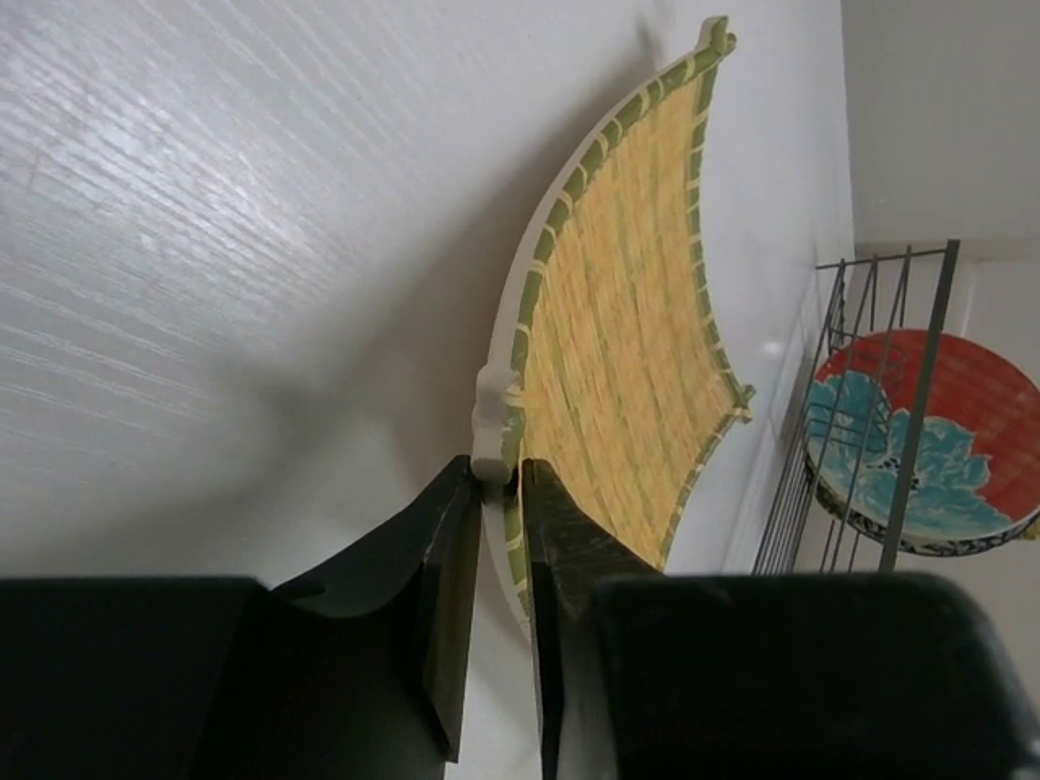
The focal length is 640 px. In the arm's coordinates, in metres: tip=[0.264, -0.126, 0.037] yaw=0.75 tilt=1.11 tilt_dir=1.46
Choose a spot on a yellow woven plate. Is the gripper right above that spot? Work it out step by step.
Yellow woven plate: at (611, 381)
Where the gripper would land: (402, 445)
Gap right in the picture ~ 0.106 m
Gap up in the picture ~ -0.003 m
Picture right, in the arm's axes = (cos(yaw), sin(yaw)) = (cos(0.75), sin(0.75)) = (0.732, 0.682)
Picture up, in the arm's axes = (-sin(yaw), cos(yaw)) = (-0.682, 0.732)
Move = gap right * picture right + gap up * picture up = 0.106 * (0.732, 0.682) + (-0.003) * (-0.682, 0.732) = (0.080, 0.070) m
New position = tip + move = (0.264, -0.126) + (0.080, 0.070) = (0.344, -0.056) m
Distance to move = sqrt(0.080**2 + 0.070**2) = 0.106 m
Lined up (within 0.02 m)? 0.106 >= 0.02, so no
